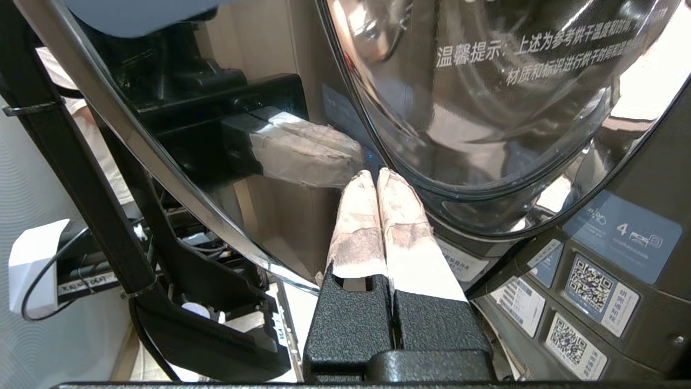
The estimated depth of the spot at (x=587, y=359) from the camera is 56.7cm.
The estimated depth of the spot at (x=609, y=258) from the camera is 48.8cm.
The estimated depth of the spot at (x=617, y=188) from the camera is 45.6cm.
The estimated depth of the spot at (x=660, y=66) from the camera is 38.4cm.
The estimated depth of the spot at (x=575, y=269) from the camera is 54.8cm.
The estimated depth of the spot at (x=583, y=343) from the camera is 56.7cm.
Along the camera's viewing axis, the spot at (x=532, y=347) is 68.3cm out.
